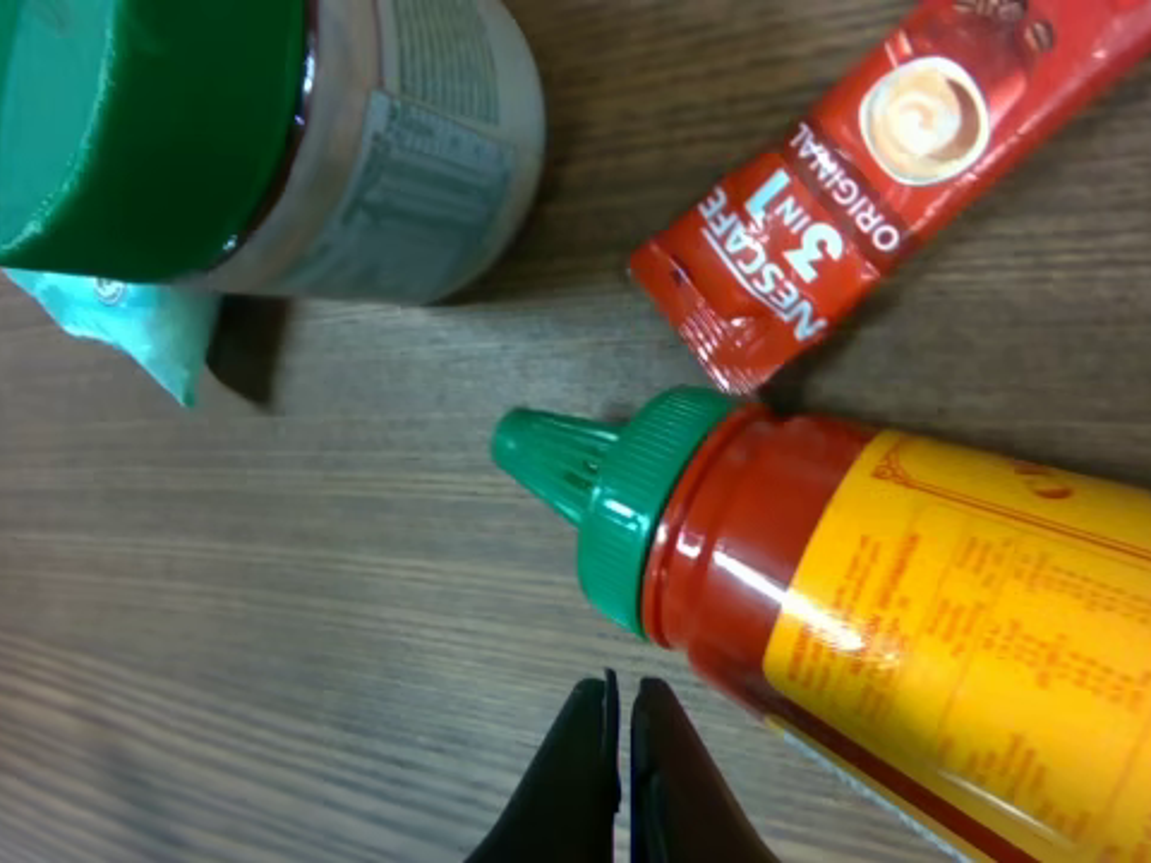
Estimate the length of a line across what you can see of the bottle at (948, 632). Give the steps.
Physical size ≈ 4.6 cm
Edge pixels: (906, 814), (990, 457)
Apparent size = √((990 - 906)² + (814 - 457)²) = 367 px
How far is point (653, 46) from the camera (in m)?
0.143
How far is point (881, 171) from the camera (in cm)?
11.5
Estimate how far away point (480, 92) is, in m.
0.127
